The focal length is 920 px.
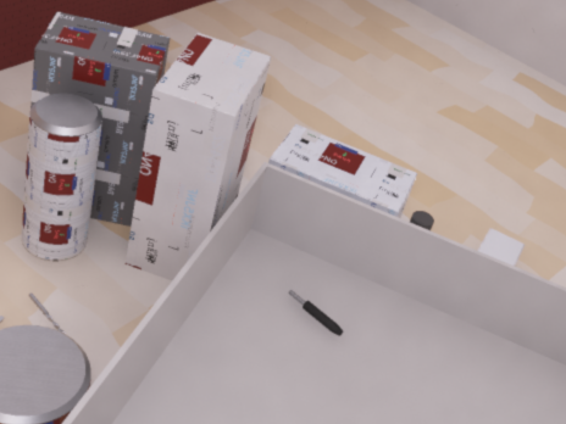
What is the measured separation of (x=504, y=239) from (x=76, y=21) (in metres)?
0.433

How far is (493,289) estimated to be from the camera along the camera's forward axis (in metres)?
0.769

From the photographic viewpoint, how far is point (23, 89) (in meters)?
0.924

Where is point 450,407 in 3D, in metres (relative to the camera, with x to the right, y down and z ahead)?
(0.129, 0.151, 0.720)

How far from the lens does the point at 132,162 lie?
0.758 metres

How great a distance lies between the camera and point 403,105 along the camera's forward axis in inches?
41.78

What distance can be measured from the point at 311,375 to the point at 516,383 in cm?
17.3

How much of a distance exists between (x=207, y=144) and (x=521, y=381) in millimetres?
323

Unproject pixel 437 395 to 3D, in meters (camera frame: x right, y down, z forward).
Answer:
(0.120, 0.143, 0.727)

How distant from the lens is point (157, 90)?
657mm

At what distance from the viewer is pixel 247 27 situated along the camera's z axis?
1125 mm

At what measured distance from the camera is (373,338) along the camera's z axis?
2.491 ft

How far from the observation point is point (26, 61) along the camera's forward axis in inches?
37.84

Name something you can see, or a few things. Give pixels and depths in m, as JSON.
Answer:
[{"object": "can", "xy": [60, 176], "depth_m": 0.691}, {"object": "box", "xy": [194, 151], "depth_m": 0.680}]
